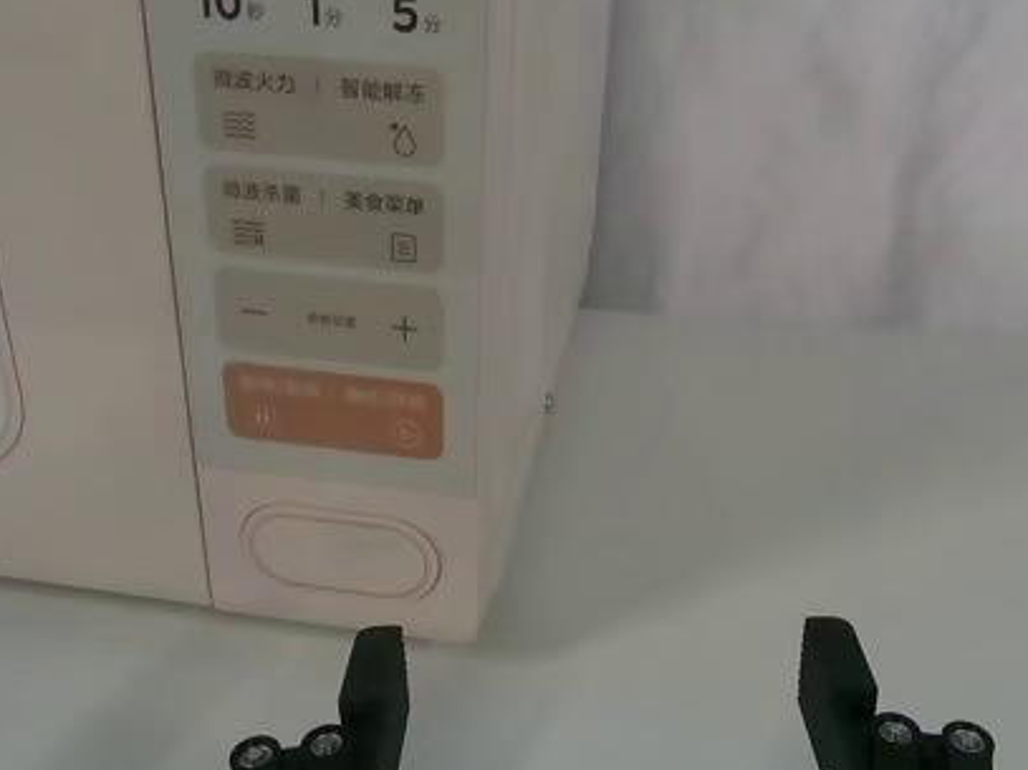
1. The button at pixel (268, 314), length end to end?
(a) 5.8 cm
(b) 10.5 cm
(a)
